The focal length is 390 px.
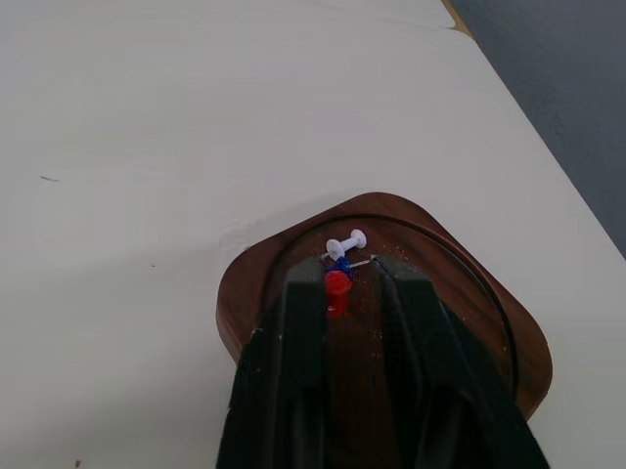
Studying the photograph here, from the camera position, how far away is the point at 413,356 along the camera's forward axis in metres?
0.063

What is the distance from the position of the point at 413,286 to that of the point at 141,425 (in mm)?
81

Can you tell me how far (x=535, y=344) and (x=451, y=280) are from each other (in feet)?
0.108

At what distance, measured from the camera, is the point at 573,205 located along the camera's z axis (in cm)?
21.0

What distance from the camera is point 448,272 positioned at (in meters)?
0.139

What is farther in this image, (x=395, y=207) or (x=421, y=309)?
(x=395, y=207)

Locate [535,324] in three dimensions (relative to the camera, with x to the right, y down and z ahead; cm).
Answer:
(7.7, 3.1, 13.0)

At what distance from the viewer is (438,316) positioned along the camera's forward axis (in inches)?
2.72

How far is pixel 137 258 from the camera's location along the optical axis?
0.434 ft

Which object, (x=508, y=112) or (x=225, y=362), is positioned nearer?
(x=225, y=362)

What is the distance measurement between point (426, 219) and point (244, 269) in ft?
0.246

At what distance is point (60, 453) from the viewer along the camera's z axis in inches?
3.79

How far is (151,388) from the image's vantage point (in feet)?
0.353

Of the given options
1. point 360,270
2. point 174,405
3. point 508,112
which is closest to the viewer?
point 174,405

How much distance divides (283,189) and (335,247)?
4.9 centimetres

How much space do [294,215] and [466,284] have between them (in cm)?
7.1

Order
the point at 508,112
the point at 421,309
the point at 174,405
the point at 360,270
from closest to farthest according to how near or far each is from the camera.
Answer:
the point at 421,309 < the point at 174,405 < the point at 360,270 < the point at 508,112

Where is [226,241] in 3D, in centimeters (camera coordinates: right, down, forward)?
(-3.1, 0.3, 14.5)

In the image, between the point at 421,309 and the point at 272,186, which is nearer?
the point at 421,309

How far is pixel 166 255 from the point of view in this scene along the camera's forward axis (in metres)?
0.136

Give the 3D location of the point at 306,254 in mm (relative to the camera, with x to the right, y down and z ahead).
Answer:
(-1, 7, 130)

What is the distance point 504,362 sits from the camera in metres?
0.120

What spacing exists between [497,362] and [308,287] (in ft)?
0.260
